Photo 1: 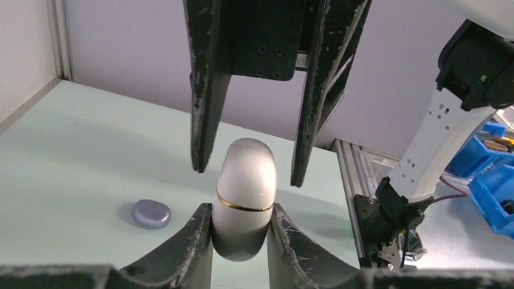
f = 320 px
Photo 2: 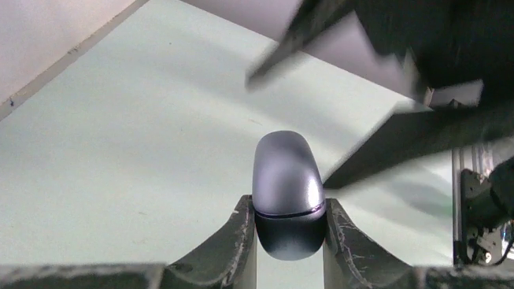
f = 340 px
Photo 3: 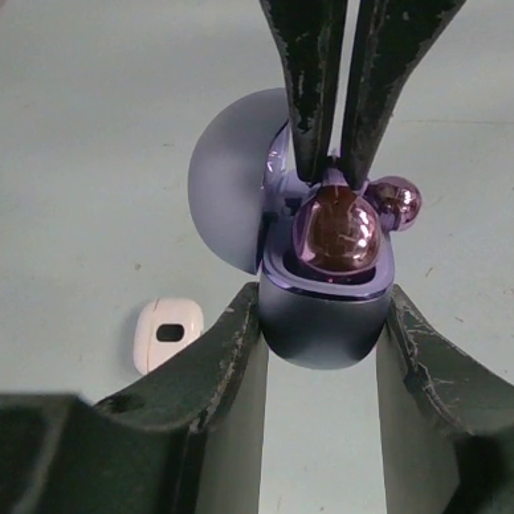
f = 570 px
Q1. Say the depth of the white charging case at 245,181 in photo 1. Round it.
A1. The distance from the camera to the white charging case at 245,181 in photo 1 is 12 cm.

